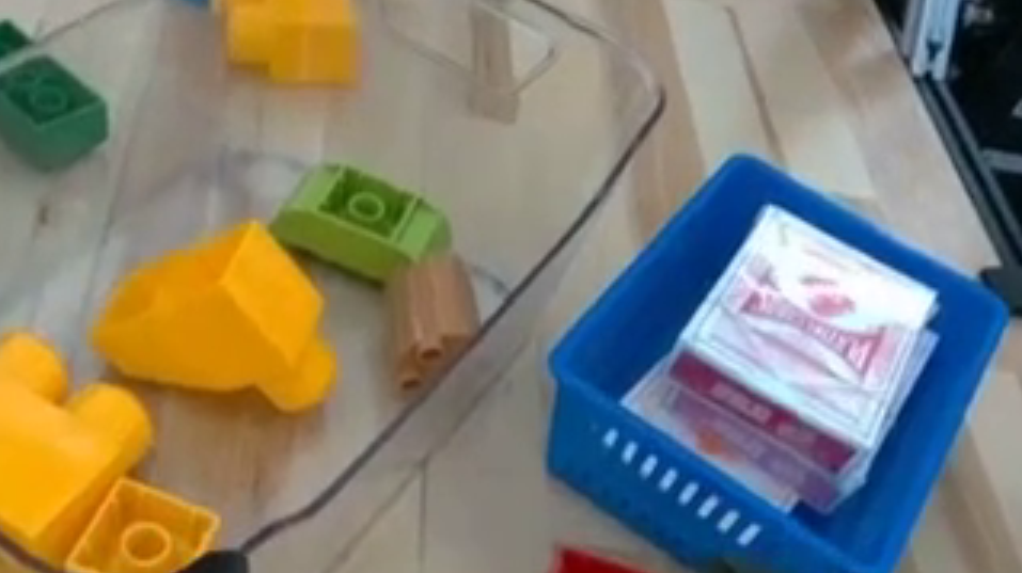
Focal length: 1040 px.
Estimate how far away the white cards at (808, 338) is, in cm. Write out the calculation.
Real size ≈ 6.7 cm
Edge pixels: (718, 285), (902, 394)
Size in the image = sqrt((902 - 718)^2 + (394 - 285)^2) = 214 px
Distance from the camera = focal length * real size / size in the image = 1040 * 6.7 / 214 = 32.6 cm
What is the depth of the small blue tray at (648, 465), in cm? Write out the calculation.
Real size ≈ 11.7 cm
Edge pixels: (600, 292), (937, 482)
Size in the image = sqrt((937 - 600)^2 + (482 - 292)^2) = 387 px
Distance from the camera = focal length * real size / size in the image = 1040 * 11.7 / 387 = 31.4 cm
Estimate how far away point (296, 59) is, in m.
0.458
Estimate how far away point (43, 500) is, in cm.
27.8
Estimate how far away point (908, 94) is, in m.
0.557
